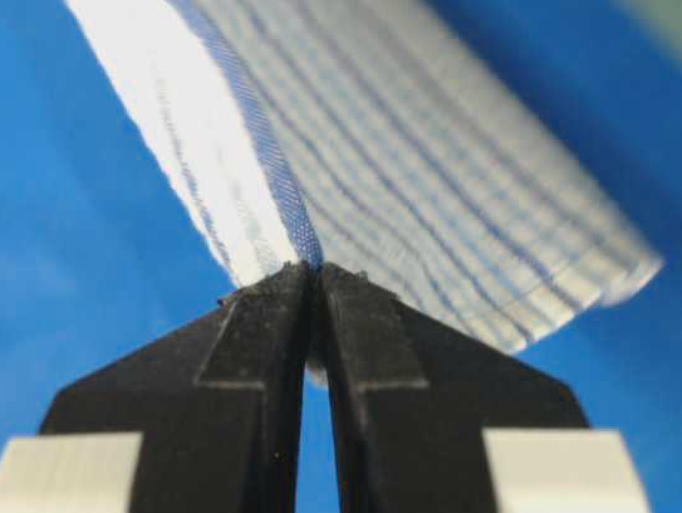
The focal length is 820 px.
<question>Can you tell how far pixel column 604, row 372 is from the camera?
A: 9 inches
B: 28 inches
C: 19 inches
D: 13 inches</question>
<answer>D</answer>
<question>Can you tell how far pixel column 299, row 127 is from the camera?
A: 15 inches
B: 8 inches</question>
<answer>A</answer>
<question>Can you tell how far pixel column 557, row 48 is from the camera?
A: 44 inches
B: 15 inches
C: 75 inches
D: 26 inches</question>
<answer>B</answer>
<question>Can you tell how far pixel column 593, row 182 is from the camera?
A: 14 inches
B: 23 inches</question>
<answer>A</answer>
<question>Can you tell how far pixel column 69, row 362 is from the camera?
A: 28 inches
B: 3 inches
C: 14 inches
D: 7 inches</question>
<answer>C</answer>
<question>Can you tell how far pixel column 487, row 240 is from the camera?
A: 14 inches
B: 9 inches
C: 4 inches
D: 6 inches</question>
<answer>A</answer>
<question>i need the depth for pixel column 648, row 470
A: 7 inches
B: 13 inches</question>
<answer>B</answer>
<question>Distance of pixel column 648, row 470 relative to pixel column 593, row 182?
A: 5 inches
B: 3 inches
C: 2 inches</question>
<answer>A</answer>
